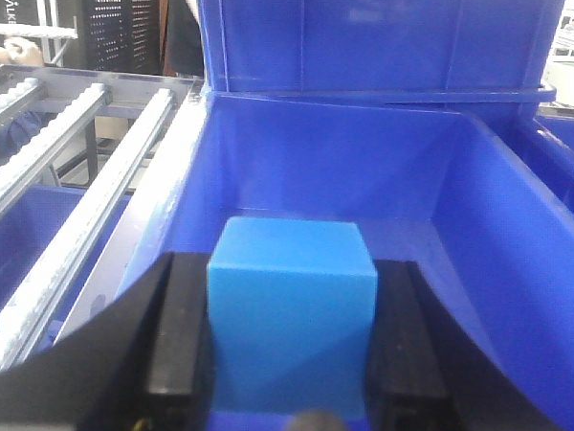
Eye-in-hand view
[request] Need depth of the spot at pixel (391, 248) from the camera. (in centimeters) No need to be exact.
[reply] 64
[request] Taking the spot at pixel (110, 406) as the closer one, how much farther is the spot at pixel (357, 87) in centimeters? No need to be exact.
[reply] 56
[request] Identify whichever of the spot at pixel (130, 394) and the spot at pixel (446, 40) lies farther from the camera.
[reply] spot at pixel (446, 40)
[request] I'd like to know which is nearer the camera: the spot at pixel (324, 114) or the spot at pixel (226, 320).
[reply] spot at pixel (226, 320)
